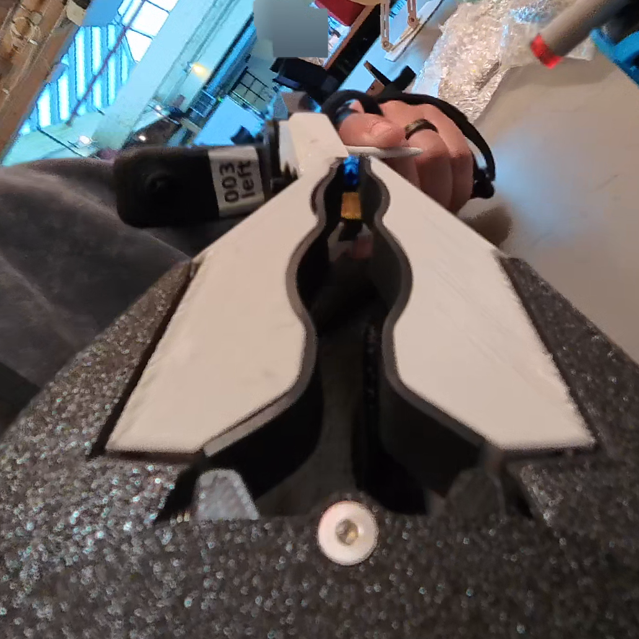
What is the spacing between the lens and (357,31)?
278.5 cm

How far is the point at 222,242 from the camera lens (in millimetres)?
100

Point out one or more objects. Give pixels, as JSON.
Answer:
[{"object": "small blue pin", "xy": [349, 171]}]

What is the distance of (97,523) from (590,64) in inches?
14.49

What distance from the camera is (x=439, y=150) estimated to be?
238 millimetres

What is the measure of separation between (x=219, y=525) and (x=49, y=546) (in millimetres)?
19

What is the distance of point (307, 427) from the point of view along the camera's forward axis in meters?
0.080

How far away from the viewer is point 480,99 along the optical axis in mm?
409

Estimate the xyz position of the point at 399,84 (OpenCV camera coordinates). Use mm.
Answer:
(127, -375, 728)

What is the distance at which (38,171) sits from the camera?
37.4 cm

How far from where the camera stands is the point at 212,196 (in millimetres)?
286

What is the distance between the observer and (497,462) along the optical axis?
2.61 inches

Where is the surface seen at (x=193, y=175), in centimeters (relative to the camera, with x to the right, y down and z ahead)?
(-7.1, -8.3, 27.6)

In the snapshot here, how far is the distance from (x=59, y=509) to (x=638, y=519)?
0.066m
